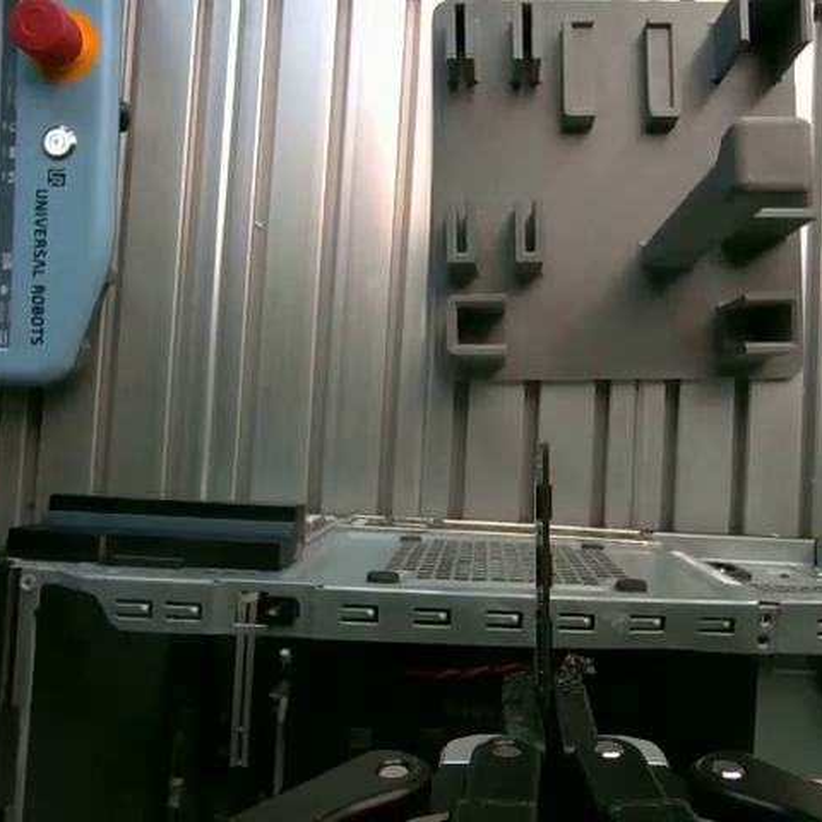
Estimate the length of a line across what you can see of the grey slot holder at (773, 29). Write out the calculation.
Physical size ≈ 5.1 cm
Opposite edges: (713, 41), (810, 41)
Size in pixels = 810 − 713 = 97 px
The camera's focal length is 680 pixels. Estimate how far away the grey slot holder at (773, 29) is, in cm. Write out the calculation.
Depth = focal length × physical size ÷ size in pixels = 680 × 5.1 ÷ 97 = 35.8 cm
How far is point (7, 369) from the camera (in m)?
0.34
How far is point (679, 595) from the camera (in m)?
0.22
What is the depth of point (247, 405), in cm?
37.9
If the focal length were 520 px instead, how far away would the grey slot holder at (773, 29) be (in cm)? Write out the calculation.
Depth = focal length × physical size ÷ size in pixels = 520 × 5.1 ÷ 97 = 27.3 cm
